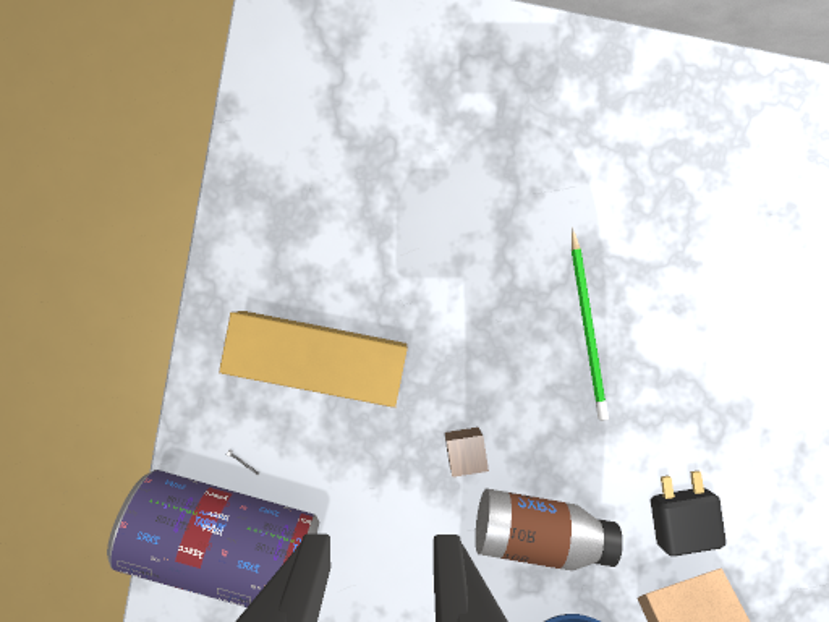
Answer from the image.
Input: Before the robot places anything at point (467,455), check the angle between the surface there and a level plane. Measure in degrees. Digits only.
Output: 0
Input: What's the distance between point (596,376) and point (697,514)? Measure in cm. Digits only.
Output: 11.7
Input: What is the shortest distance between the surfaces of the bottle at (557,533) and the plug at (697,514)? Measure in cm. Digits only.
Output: 3.2
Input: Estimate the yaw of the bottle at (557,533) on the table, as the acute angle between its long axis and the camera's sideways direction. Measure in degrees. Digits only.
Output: 11
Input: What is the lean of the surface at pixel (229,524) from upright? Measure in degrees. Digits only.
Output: 43
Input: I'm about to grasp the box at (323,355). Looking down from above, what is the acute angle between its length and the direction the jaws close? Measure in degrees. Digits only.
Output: 11
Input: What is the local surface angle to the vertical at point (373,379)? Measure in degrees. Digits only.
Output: 90
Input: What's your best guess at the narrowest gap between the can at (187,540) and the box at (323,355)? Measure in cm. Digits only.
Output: 7.7
